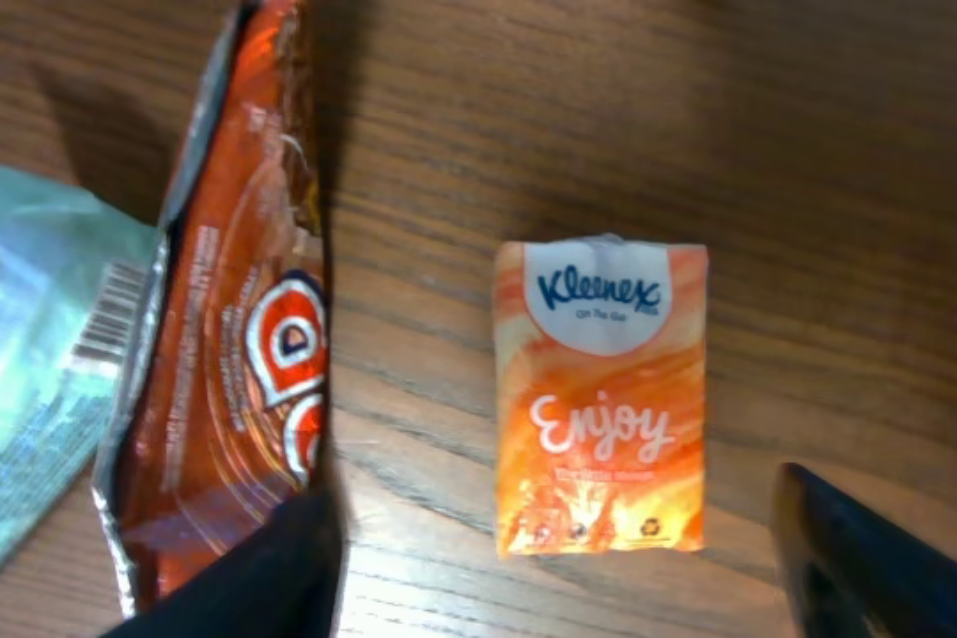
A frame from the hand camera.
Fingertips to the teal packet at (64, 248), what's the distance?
12 cm
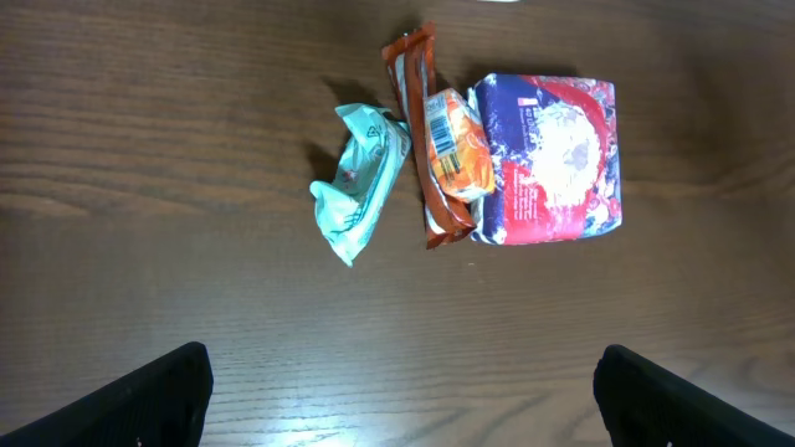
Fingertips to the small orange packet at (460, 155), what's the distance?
20 cm
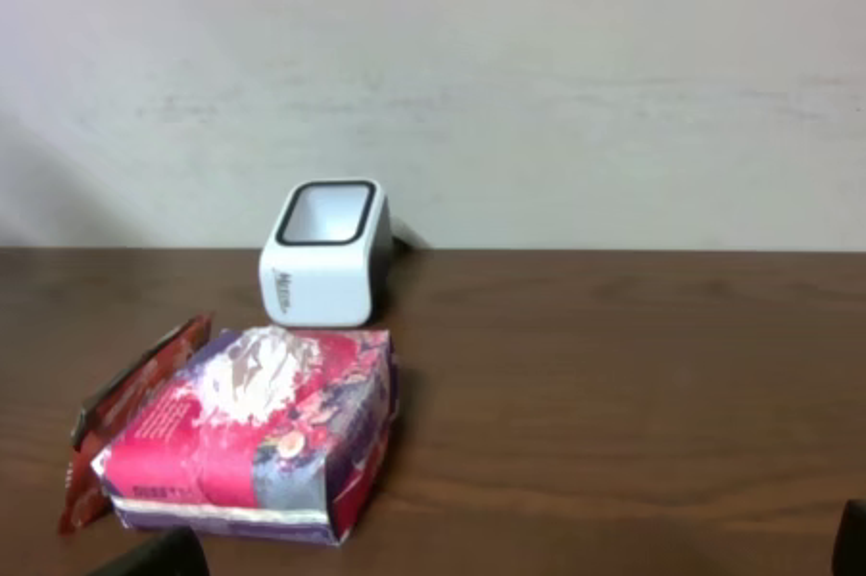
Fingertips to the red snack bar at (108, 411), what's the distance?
35 cm
